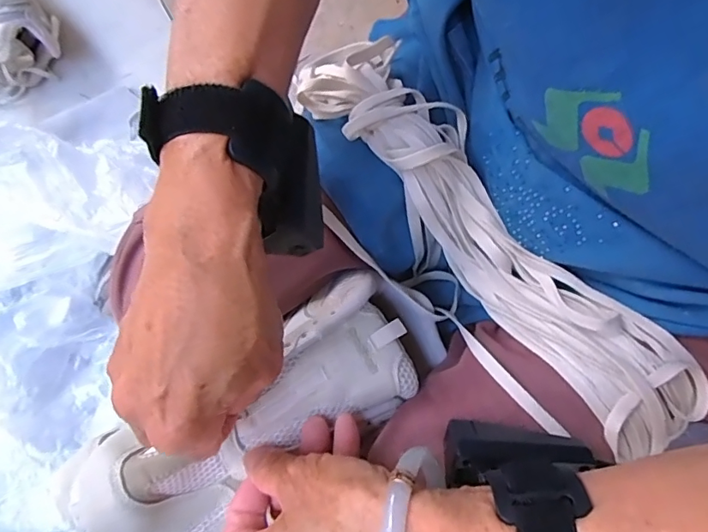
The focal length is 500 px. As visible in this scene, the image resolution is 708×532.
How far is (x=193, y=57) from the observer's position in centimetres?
19.8

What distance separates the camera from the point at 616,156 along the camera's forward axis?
0.228m

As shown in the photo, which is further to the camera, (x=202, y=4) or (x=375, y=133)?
(x=375, y=133)

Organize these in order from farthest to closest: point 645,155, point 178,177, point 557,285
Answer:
point 557,285 > point 645,155 > point 178,177

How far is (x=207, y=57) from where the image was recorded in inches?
7.75

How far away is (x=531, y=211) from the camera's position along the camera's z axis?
11.97 inches

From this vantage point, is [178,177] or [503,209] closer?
[178,177]

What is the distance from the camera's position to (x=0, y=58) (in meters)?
0.757

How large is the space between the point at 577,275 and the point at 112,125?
748mm

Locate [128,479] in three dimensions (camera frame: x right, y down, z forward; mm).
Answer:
(-115, 109, 258)

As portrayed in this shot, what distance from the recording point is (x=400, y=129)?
0.992 ft

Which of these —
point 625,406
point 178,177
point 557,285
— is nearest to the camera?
point 178,177

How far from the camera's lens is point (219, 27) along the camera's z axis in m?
0.197

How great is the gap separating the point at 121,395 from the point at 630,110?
0.810 feet

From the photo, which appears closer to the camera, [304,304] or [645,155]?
[645,155]

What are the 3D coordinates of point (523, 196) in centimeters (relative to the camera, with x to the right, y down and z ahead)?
(10.4, -4.2, 30.4)

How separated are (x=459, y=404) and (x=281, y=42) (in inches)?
8.23

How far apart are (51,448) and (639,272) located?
633mm

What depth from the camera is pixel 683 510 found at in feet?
0.576

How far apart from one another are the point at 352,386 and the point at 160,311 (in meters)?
0.129

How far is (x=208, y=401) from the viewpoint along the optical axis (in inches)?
8.06

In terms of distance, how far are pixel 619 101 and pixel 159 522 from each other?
31.0cm

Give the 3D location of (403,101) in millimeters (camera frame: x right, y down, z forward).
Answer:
(31, -102, 309)
